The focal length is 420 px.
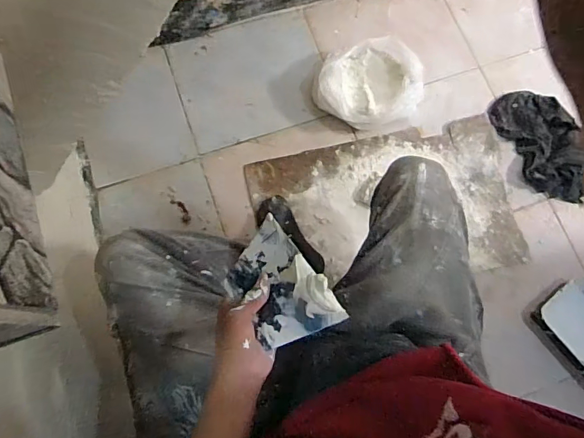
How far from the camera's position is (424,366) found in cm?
42.7

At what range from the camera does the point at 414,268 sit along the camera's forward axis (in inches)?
23.30

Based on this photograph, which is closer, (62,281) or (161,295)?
(161,295)

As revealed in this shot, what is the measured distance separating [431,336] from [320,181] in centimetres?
56.7

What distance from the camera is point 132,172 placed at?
1.07m

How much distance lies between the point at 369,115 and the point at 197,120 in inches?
17.34

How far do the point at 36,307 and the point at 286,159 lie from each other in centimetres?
83.9

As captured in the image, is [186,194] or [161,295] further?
[186,194]

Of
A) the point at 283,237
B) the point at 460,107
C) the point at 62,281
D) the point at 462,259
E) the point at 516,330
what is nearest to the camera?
the point at 283,237

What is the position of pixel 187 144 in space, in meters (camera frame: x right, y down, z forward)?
(-0.269, -0.193, 1.085)

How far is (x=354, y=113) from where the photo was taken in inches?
40.25

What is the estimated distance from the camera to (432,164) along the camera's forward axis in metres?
0.65

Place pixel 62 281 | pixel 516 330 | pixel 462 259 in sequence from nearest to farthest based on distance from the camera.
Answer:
pixel 462 259 < pixel 62 281 < pixel 516 330

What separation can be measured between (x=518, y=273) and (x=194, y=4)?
3.426ft

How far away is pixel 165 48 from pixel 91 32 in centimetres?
74.8

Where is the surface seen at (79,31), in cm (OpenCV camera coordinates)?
(-22.4, -19.7, 44.3)

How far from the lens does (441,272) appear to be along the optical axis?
0.58 meters

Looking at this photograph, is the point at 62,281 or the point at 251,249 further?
the point at 62,281

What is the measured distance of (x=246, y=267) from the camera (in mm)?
489

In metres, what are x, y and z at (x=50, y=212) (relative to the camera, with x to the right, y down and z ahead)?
(-0.495, -0.012, 0.859)

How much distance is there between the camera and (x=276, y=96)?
3.701ft

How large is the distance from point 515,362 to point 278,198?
692 millimetres

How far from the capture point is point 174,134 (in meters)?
1.08
